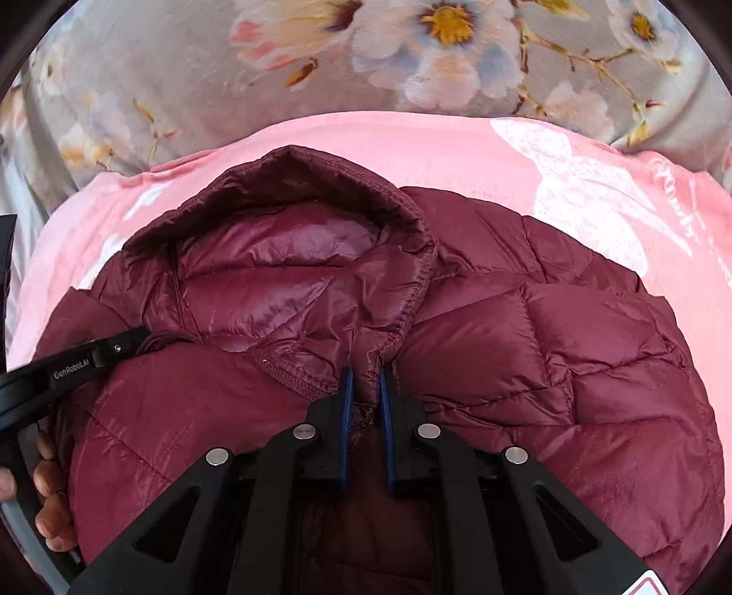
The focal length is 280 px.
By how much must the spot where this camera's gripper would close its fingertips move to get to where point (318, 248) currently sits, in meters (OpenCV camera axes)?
(-0.029, -0.070, 0.028)

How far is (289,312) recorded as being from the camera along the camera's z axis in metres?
0.146

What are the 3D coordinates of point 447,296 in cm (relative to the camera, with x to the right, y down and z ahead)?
(3.7, -0.5, 13.0)

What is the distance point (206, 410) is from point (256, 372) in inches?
1.21

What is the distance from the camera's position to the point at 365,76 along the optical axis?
27.6 centimetres

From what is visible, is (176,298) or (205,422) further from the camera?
(176,298)

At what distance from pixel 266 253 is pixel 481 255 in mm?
125

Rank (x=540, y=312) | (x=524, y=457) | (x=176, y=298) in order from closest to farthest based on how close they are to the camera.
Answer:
(x=524, y=457)
(x=540, y=312)
(x=176, y=298)

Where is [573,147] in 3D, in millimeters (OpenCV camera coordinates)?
(263, -206, 249)

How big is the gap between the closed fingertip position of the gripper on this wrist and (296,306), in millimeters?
56

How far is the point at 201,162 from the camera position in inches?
14.03

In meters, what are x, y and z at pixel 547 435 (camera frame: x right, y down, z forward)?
(0.069, 0.049, 0.085)

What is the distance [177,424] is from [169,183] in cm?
43.7

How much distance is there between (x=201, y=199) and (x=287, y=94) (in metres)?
0.253

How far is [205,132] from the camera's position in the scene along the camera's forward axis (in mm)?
338

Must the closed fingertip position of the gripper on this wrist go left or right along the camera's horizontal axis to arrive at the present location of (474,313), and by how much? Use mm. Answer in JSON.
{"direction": "right", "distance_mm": 46}

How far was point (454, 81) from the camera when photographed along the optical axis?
26.7 centimetres

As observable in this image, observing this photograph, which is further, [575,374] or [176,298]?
[176,298]

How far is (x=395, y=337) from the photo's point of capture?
118 mm

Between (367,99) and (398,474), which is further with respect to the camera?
(367,99)

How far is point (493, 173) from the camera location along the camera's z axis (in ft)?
0.724

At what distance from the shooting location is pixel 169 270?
0.560 feet

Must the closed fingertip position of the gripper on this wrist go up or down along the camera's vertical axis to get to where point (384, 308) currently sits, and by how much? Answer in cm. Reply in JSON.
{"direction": "up", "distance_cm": 3.6}

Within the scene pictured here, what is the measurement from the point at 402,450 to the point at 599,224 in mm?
236

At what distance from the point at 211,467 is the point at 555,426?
0.120 m

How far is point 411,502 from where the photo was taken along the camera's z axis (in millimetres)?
73

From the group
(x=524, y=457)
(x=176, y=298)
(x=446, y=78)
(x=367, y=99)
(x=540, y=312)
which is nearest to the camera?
(x=524, y=457)
